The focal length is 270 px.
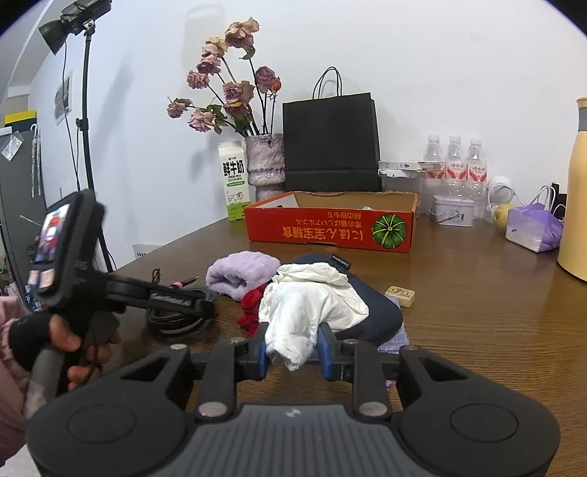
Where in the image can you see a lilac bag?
[532,231]

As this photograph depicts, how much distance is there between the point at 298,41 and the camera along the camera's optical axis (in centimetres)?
63.8

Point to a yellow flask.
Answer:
(576, 191)

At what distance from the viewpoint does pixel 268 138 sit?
687 mm

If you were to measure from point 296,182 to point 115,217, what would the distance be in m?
1.15

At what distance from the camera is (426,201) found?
64.9 centimetres

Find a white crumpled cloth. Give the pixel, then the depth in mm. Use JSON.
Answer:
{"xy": [308, 308], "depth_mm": 140}

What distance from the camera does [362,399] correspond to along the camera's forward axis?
6.1 cm

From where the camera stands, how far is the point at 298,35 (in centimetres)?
63.0

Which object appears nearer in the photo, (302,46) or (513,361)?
(513,361)

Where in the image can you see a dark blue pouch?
(371, 308)

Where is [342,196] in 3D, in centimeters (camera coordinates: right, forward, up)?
(12.1, 66.0, 16.8)

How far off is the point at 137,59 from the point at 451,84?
1.32 metres

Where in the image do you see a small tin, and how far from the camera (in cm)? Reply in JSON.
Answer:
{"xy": [451, 211], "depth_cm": 55.8}

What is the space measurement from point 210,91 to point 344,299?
3.205ft

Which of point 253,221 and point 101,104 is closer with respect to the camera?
point 253,221

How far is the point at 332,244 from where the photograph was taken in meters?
0.48

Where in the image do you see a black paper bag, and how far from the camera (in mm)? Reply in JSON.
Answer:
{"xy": [330, 139], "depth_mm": 636}

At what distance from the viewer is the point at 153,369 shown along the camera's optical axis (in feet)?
0.24

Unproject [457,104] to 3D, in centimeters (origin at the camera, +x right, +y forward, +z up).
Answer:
(44.6, 54.9, 43.7)

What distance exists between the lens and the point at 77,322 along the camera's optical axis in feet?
0.51

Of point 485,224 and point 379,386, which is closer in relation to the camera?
point 379,386

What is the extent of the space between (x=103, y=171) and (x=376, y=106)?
1.43 meters
